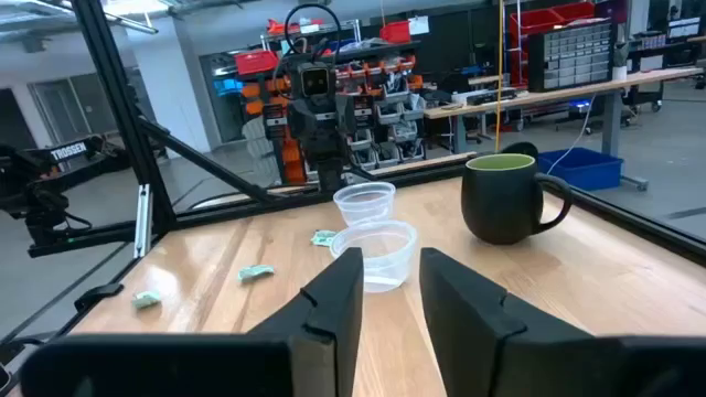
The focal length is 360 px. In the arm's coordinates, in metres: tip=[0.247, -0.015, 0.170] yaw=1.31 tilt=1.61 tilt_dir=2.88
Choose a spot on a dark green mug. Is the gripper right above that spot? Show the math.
Dark green mug: at (503, 181)
Where the gripper would land: below the image
Error right in the image ~ 0.153 m
Error up in the image ~ 0.317 m
Image right, in the arm's axes = (cos(yaw), sin(yaw)) = (cos(1.31), sin(1.31)) = (0.258, 0.966)
Image up, in the arm's axes = (-sin(yaw), cos(yaw)) = (-0.966, 0.258)
Move = error right * image right + error up * image up = 0.153 * (0.258, 0.966) + 0.317 * (-0.966, 0.258) = (-0.267, 0.230) m
New position = tip + move = (0.247, -0.015) + (-0.267, 0.230) = (-0.020, 0.215) m
Length of the move = sqrt((-0.267)**2 + 0.230**2) = 0.352 m
Lined up (within 0.02 m)? 0.352 >= 0.02, so no
